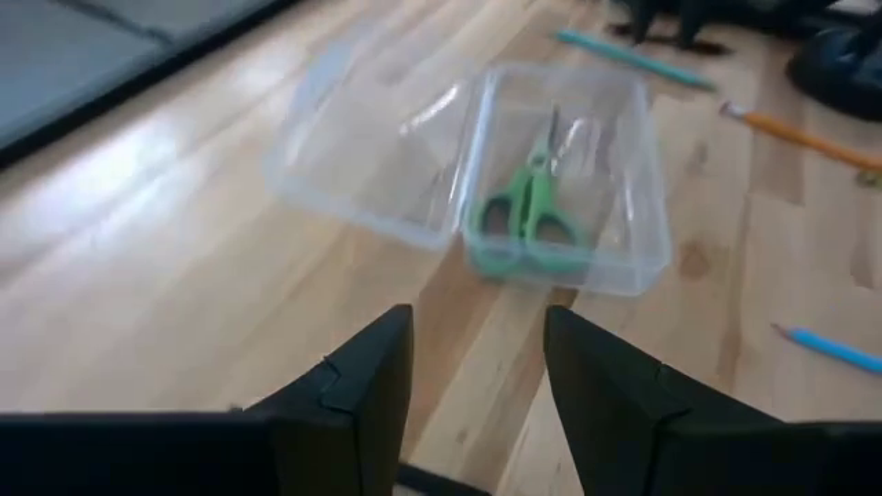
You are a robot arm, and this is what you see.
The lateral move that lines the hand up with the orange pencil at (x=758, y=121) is 28 cm right.
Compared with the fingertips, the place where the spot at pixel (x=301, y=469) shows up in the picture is lower.
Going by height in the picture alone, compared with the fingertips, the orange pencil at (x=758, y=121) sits higher.
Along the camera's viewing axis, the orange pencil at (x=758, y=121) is 41 cm out.
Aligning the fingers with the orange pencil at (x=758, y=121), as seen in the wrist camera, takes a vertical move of 3 cm up.
